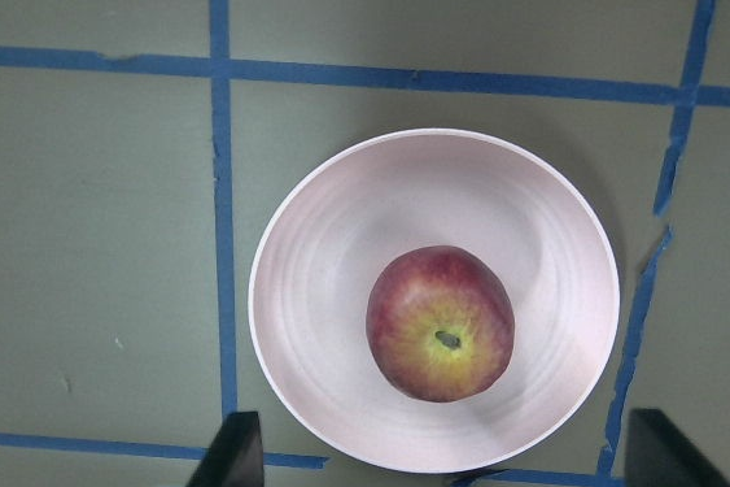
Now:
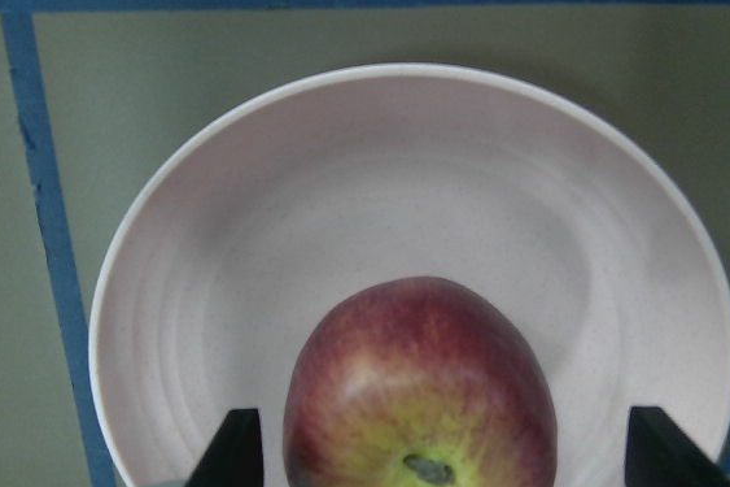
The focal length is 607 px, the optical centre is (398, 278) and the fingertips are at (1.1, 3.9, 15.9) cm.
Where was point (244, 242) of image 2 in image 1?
[339, 220]
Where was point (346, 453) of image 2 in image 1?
[408, 327]
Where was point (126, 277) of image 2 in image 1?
[276, 235]
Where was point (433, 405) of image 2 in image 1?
[453, 304]
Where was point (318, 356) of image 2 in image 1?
[391, 280]
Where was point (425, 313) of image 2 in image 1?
[450, 261]
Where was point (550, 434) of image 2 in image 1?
[511, 324]
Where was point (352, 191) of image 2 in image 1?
[407, 194]
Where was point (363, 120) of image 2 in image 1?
[419, 155]
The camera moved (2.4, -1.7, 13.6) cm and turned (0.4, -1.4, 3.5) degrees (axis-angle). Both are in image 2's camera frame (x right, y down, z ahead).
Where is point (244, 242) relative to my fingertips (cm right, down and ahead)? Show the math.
In image 1: (339, 220)
Lens distortion: small
With the camera's turn undone = (339, 220) rotated by (-0.4, 1.4, -3.5) degrees = (351, 228)
Disparity in x = 351 - 244 = 107 px
Pixels from centre = 351 - 398 = -47 px
Depth = (focal length * move right - pixels from centre * move ahead) / disparity = (607 * 2.4 - (-47) * 13.6) / 107 = (1456.8 - (-639.2)) / 107 = 2096 / 107 = 19.6 cm
Right of the camera = (x - centre x) * depth / focal length = (244 - 398) * 19.6 / 607 = -5.0 cm
Down from the camera = (y - centre y) * depth / focal length = (242 - 278) * 19.6 / 607 = -1.2 cm
From the fingertips = (right, down, depth) - fingertips = (-5.0, -1.2, 19.6) - (1.1, 3.9, 15.9) = (-6.1, -5.1, 3.7) cm
Between the fingers? no
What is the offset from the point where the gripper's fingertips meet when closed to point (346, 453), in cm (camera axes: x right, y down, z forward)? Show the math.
In image 1: (408, 327)
Lens distortion: small
With the camera's turn undone = (408, 327) rotated by (-0.4, 1.4, -3.5) degrees = (426, 330)
Disparity in y = 330 - 453 = -123 px
Pixels from centre = 330 - 278 = 52 px
Depth = (focal length * move down - pixels from centre * move ahead) / disparity = (607 * (-1.7) - 52 * 13.6) / (-123) = (-1031.9 - 707.2) / (-123) = -1739.1 / (-123) = 14.1 cm
Right of the camera = (x - centre x) * depth / focal length = (346 - 398) * 14.1 / 607 = -1.2 cm
Down from the camera = (y - centre y) * depth / focal length = (453 - 278) * 14.1 / 607 = 4.1 cm
From the fingertips = (right, down, depth) - fingertips = (-1.2, 4.1, 14.1) - (1.1, 3.9, 15.9) = (-2.3, 0.2, -1.8) cm
Between the fingers? maybe
